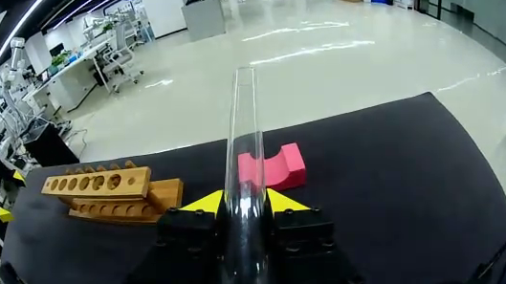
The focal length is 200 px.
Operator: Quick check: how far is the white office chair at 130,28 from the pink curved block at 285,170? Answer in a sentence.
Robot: The distance of the white office chair at 130,28 from the pink curved block at 285,170 is about 519.1cm.
